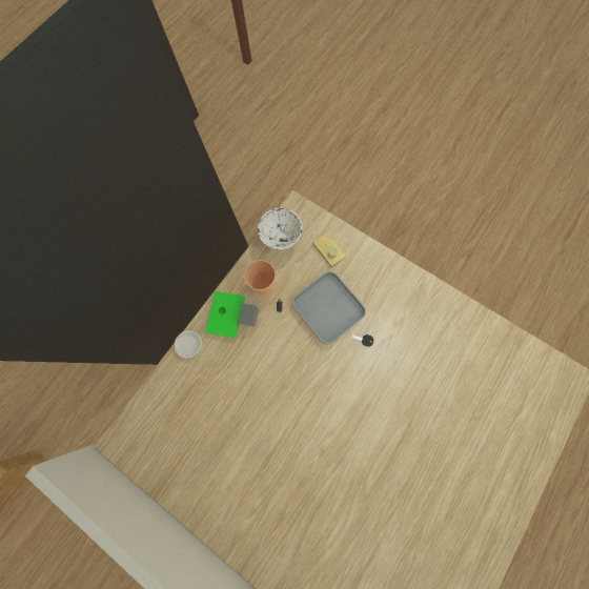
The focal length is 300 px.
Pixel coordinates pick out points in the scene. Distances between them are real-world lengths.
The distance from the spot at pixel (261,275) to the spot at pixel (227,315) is 5.2 inches.
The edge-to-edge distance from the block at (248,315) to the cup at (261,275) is 1.3 inches.
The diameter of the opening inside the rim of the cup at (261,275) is 2.7 inches.
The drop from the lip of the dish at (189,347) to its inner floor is 0.4 inches.
